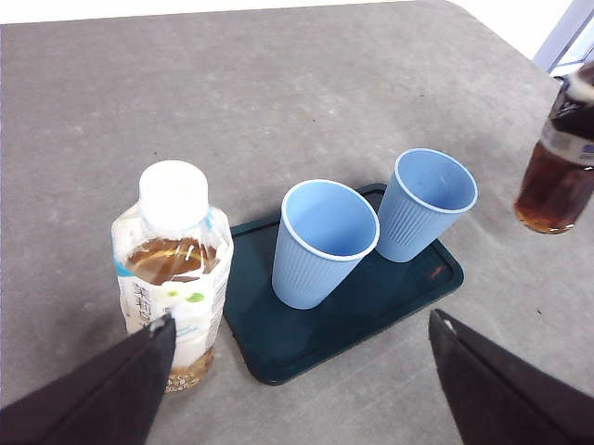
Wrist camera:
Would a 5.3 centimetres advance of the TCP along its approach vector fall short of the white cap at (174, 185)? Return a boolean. true
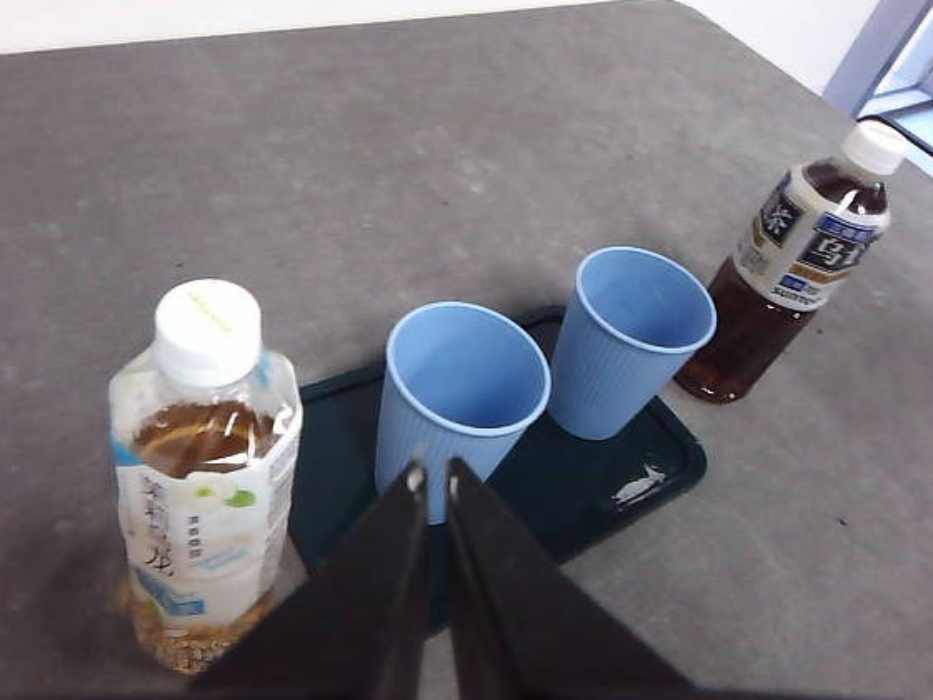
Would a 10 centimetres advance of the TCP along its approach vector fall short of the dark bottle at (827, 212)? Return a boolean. true
